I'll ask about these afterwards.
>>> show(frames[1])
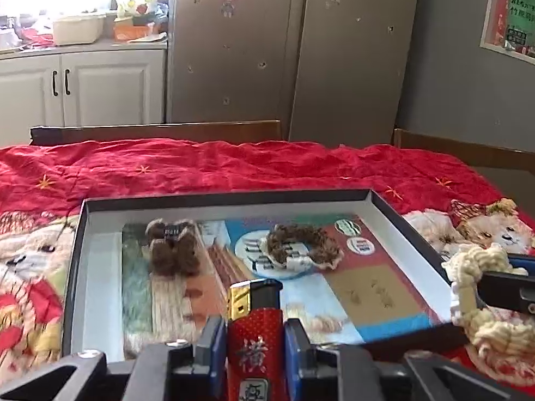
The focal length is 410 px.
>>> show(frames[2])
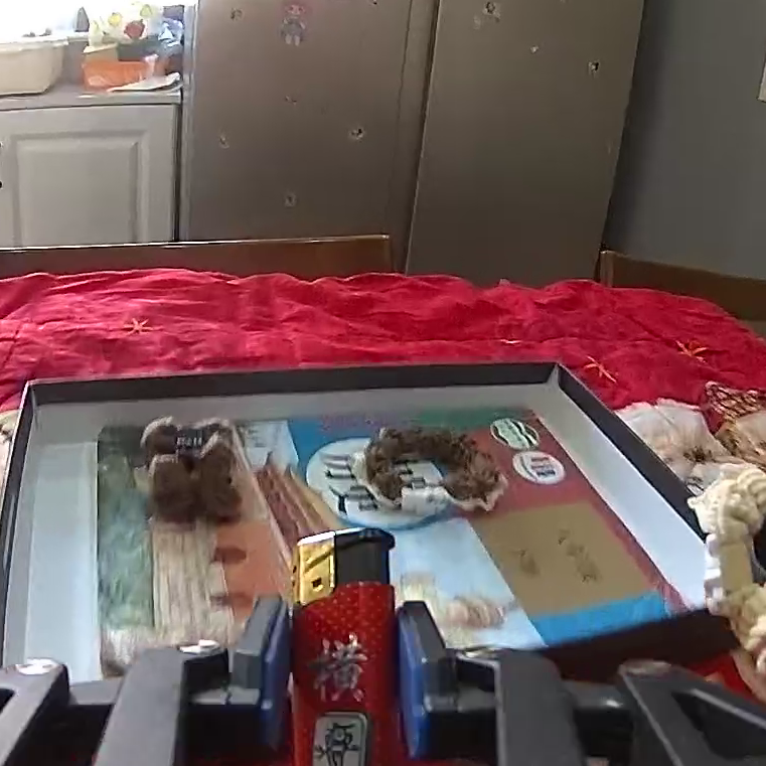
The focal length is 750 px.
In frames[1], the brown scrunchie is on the left.
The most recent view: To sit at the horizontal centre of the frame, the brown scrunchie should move right.
